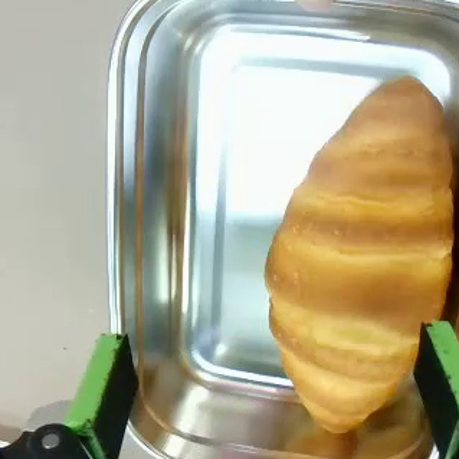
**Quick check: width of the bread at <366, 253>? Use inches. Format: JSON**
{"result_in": 2.6}

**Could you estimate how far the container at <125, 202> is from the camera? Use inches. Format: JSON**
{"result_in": 6.8}

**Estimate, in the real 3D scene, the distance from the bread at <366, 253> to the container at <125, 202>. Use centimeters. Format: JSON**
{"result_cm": 8.3}

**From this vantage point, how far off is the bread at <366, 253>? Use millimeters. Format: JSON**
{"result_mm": 170}

